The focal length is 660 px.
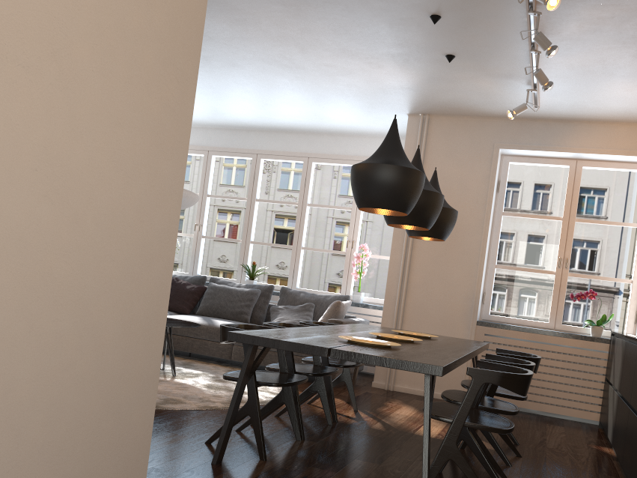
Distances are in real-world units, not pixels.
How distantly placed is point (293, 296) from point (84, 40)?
6101 millimetres

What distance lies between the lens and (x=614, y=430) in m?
4.75

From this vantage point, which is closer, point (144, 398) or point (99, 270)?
point (99, 270)

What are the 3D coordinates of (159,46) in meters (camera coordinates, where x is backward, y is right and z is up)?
(-1.57, -0.37, 0.44)

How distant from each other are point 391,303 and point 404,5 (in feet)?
10.4

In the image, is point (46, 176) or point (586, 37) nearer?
point (46, 176)

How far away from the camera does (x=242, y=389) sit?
337 centimetres

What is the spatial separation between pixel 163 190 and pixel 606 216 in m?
56.7

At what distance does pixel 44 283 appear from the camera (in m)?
1.28

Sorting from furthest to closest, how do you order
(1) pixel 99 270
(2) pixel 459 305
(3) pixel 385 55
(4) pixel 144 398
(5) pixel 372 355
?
(2) pixel 459 305, (3) pixel 385 55, (5) pixel 372 355, (4) pixel 144 398, (1) pixel 99 270

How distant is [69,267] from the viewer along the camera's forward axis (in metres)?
1.34

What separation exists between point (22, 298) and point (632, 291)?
6.05 m

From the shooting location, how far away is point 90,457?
1.45 meters

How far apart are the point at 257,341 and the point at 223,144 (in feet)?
18.6

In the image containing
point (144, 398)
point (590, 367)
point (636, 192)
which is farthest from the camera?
point (636, 192)

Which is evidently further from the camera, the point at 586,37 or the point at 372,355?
the point at 586,37

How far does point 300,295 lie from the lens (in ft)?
24.1

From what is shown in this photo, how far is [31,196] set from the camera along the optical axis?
1.23 meters

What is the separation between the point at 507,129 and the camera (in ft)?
21.2

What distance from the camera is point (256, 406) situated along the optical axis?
352 cm

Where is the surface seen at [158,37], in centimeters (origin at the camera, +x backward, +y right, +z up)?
(-156, -37, 46)

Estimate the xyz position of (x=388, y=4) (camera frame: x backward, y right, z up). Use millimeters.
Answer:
(-4321, 442, 1483)

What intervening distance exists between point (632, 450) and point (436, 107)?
3.73 meters
